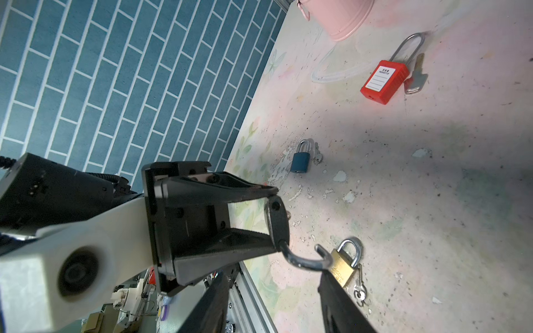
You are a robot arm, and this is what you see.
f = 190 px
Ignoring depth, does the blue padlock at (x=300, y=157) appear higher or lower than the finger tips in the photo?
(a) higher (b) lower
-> a
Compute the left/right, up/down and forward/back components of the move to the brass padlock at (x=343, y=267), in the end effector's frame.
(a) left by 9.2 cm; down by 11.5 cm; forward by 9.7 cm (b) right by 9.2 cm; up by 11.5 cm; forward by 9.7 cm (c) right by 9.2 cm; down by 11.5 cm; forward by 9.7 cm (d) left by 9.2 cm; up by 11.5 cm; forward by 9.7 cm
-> c
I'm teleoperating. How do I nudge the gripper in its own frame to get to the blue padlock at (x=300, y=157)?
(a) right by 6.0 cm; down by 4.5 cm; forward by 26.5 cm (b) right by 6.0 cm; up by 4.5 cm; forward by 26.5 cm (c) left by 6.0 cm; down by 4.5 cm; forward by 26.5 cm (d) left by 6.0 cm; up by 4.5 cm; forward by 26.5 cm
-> a
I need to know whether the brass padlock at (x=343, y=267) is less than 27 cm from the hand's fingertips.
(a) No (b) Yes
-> b
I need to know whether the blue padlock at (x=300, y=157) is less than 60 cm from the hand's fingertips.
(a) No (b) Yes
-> b
